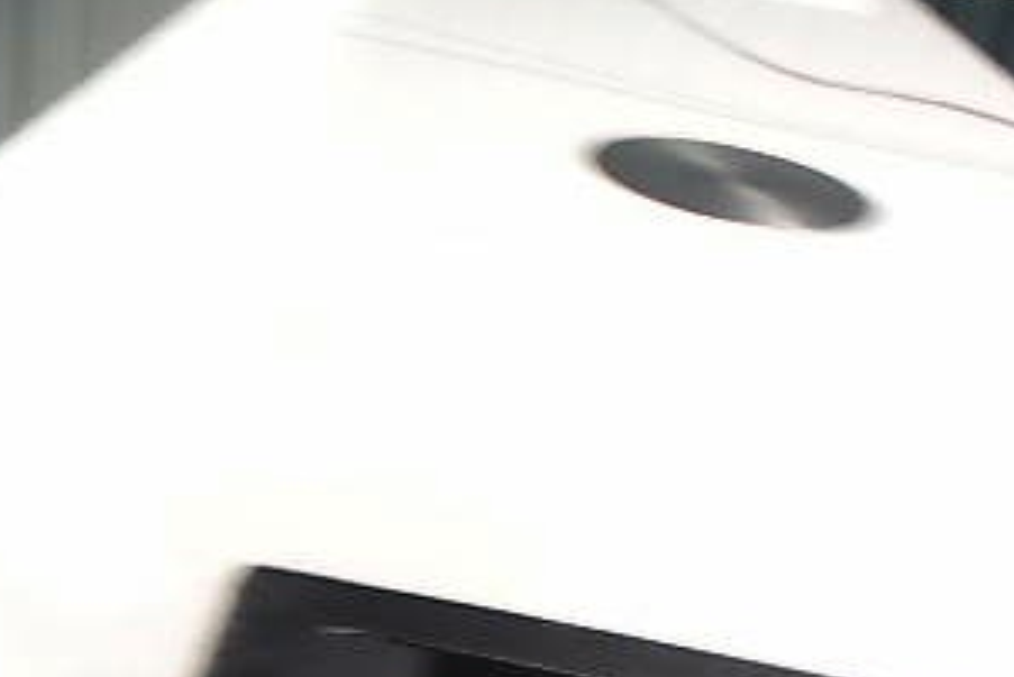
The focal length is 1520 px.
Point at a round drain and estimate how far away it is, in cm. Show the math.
Position in the image: (736, 183)
Edges: (597, 154), (866, 214)
Apparent size = sqrt((866 - 597)^2 + (214 - 154)^2) = 276 px
Real size ≈ 15.8 cm
Depth = focal length * real size / apparent size = 1520 * 15.8 / 276 = 87.0 cm
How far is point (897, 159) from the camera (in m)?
1.010
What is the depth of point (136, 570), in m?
0.413
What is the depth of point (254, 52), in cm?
94.9
